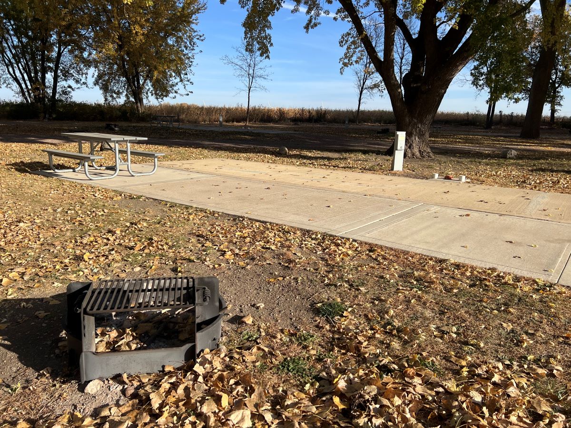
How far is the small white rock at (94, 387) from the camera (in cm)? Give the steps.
Opposite edges: (85, 393), (101, 380)
Physical size ≈ 12.6 cm
Size in the image = √((101 - 85)² + (393 - 380)²) = 21 px
Focal length ≈ 450 px
Distance from the camera = focal length · physical size / size in the image = 450 · 12.6 / 21 = 270.0 cm
